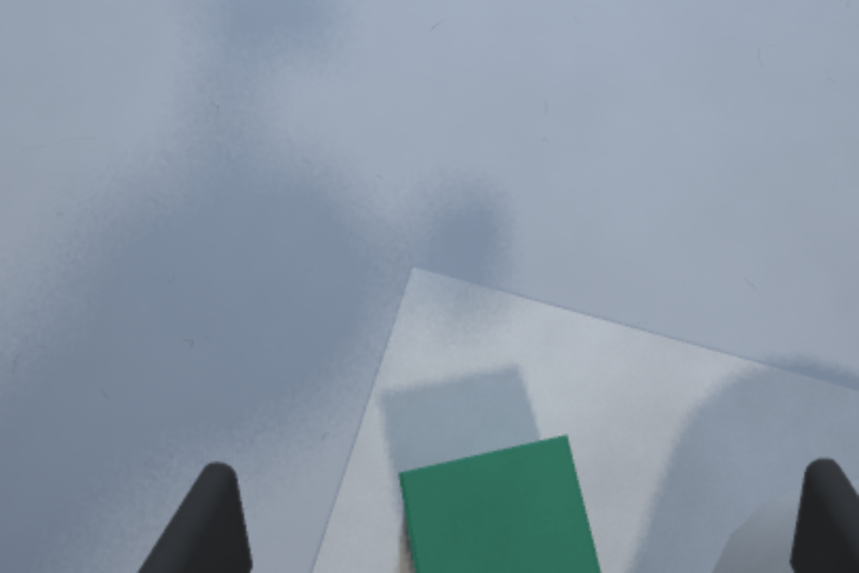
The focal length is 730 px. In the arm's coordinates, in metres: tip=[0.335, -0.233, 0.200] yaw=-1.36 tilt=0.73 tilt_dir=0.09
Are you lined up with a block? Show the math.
Block: at (502, 548)
Going straight down, the gripper lands at: (479, 521)
Error right in the image ≈ 0.007 m
Error up in the image ≈ -0.008 m
Image right, in the arm's axes = (cos(yaw), sin(yaw)) = (cos(-1.36), sin(-1.36)) = (0.209, -0.978)
Image up, in the arm's axes = (-sin(yaw), cos(yaw)) = (0.978, 0.209)
Move = error right × image right + error up × image up = 0.007 × (0.209, -0.978) + (-0.008) × (0.978, 0.209) = (-0.006, -0.009) m
Goal = tip + move = (0.335, -0.233) + (-0.006, -0.009) = (0.329, -0.242) m
Distance to move = √((-0.006)² + (-0.009)²) = 0.011 m
Lined up (within 0.02 m)? 0.011 < 0.02, so yes
